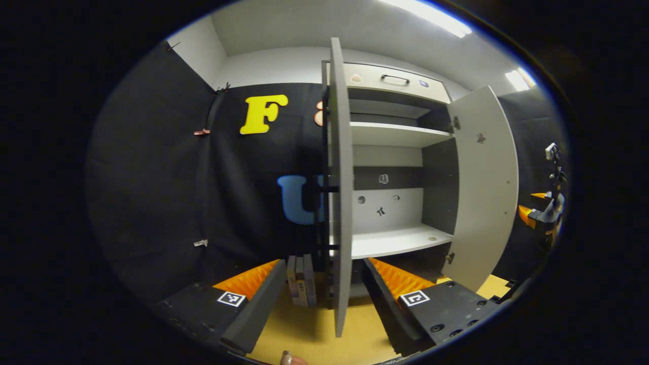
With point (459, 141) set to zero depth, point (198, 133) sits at 20.7 cm.
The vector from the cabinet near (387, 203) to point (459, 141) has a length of 47.3 cm.
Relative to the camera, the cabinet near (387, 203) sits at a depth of 74.2 cm.
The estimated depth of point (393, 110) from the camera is 65.3 cm.
